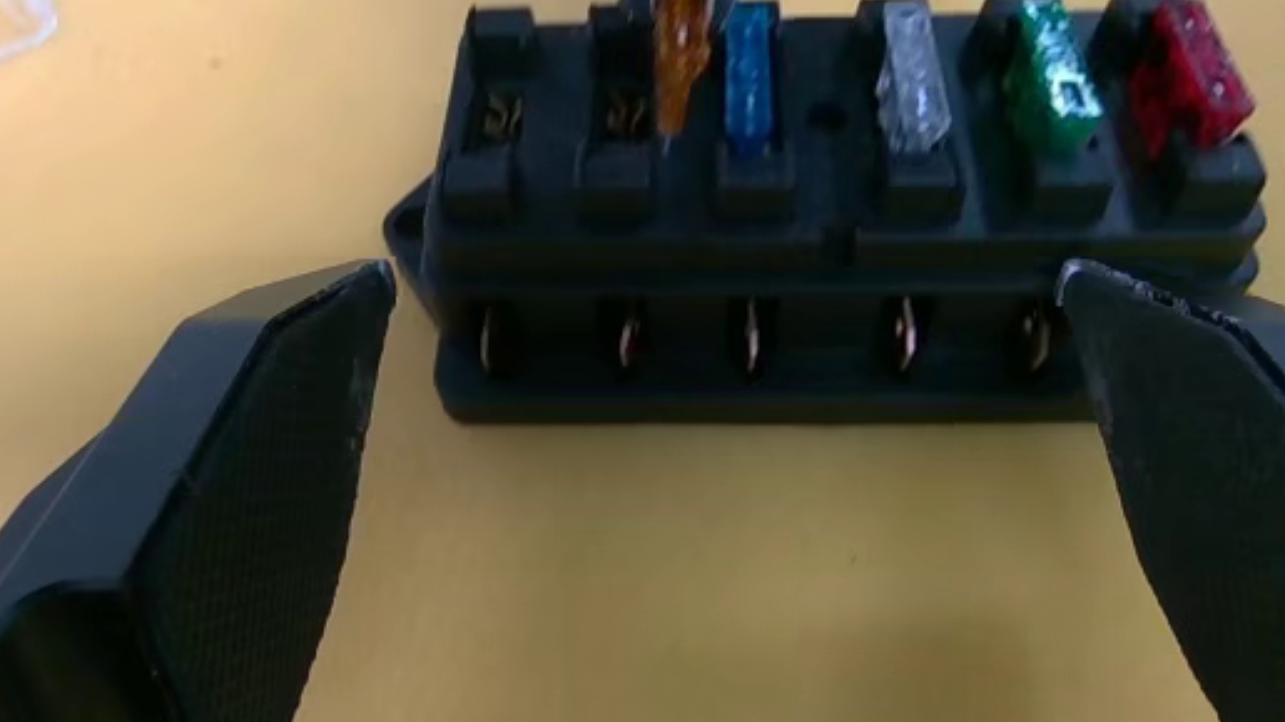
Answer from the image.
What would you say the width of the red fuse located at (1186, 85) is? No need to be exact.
0.01 m

